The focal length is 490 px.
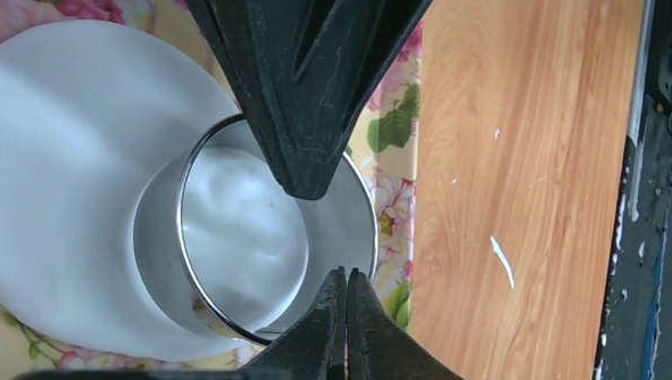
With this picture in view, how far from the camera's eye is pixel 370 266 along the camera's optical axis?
0.176 metres

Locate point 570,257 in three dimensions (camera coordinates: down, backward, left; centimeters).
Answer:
(4.3, -30.6, -14.9)

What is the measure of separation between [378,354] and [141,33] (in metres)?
0.130

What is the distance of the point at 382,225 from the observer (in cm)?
21.4

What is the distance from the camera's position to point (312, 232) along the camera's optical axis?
7.39 inches

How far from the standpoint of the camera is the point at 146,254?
0.151 meters

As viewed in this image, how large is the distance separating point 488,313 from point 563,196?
10.3 cm

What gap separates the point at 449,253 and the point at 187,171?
0.148m

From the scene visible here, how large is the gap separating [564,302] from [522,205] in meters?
0.071

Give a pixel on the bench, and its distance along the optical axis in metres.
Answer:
(521, 117), 0.291 metres

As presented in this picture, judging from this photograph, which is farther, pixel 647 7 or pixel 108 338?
pixel 647 7

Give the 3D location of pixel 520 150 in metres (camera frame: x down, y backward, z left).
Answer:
(-0.023, -0.288, -0.108)

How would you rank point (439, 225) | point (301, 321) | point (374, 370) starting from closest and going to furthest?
point (374, 370) < point (301, 321) < point (439, 225)

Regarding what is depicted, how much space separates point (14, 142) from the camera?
0.436 feet

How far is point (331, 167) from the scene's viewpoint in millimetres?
140

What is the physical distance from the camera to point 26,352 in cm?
13.9

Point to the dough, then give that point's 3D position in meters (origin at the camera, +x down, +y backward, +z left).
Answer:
(32,163), at (-0.007, -0.135, 0.082)

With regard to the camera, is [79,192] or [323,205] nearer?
[79,192]

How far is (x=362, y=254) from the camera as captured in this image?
0.583 feet
